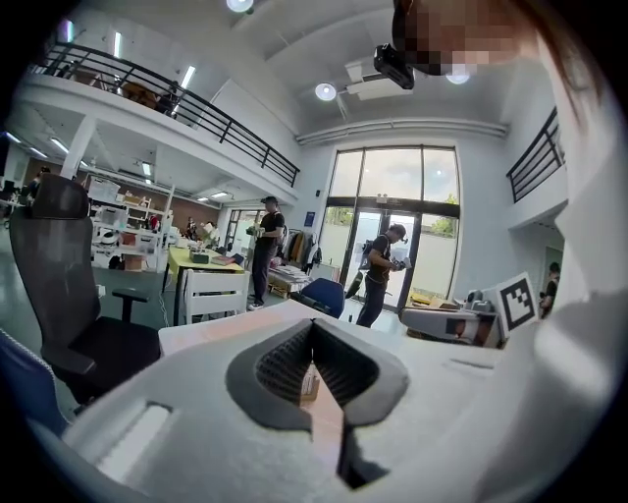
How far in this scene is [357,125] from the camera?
10.942 ft

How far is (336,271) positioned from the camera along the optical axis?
3.609 meters

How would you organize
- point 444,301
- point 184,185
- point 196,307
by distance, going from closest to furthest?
point 196,307, point 444,301, point 184,185

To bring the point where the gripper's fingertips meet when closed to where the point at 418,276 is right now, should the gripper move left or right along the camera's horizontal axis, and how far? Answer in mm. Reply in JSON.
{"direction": "right", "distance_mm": 2366}

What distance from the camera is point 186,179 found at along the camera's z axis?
3889 mm

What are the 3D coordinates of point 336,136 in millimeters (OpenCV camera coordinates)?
(699, -3399, 3880)

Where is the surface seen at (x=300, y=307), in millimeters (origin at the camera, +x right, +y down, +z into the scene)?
(-71, 343, 822)

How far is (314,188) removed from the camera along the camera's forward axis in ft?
14.402

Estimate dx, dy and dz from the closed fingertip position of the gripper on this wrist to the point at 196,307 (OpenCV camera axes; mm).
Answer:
(-615, 262, 519)

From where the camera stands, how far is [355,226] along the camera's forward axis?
383.9cm

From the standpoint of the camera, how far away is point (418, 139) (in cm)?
288.3

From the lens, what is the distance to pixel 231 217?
6.459m

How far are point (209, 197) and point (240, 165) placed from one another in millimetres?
3501

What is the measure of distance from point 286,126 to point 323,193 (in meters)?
2.642

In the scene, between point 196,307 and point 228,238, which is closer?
point 196,307

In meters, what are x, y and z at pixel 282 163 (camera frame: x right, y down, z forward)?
(-0.957, -2.603, 4.196)

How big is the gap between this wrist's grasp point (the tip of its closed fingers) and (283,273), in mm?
3179

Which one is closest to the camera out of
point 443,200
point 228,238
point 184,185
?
point 443,200

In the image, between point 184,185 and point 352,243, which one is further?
point 184,185

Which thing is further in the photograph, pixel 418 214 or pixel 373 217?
pixel 373 217

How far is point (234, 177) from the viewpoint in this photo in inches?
120.52

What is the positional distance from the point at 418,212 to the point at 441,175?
1.216m

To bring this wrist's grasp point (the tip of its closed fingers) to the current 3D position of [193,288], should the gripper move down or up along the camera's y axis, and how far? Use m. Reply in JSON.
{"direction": "down", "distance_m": 0.151}

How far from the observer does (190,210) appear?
5.663 meters

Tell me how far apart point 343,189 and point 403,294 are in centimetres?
322.9

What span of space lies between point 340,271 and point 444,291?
253.2cm

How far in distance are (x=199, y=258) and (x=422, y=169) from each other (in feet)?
15.523
